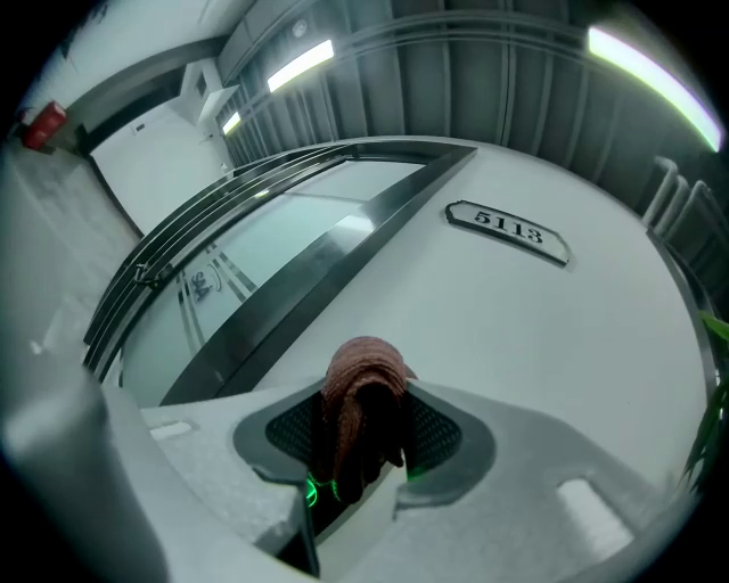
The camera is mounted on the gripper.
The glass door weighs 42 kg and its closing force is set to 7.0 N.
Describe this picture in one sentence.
A fisheye view from a gripper shows a brownish-red knitted item between its jaws, in front of a white wall with a number plate, a glass door in a dark frame, and bright strip lights on a dark ceiling.
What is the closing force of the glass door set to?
The closing force of the glass door is set to 7.0 N.
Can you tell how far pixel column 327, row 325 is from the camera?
20.8 cm
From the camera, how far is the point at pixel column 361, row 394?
7.5 cm
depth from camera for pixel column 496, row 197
36.9 cm
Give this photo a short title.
Gripper by a glass doorway
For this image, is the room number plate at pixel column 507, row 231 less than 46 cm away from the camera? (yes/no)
yes
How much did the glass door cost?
The photo can't tell.
